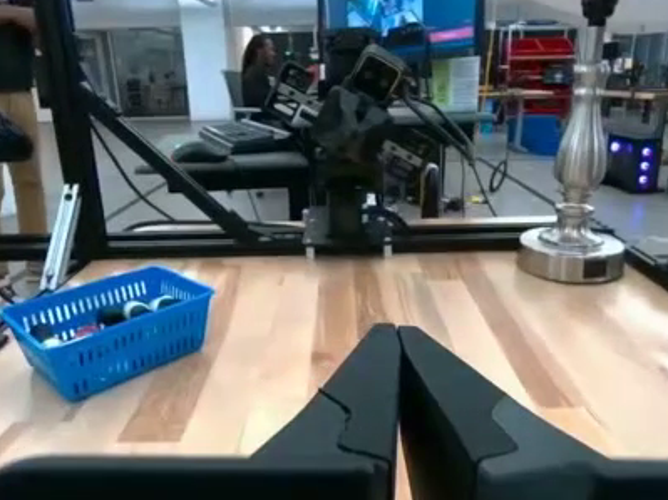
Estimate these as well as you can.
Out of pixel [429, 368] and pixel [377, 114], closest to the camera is pixel [429, 368].
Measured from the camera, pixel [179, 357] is 19.6 in away.
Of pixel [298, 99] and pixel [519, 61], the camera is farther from pixel [519, 61].
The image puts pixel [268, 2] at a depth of 178.8 in.
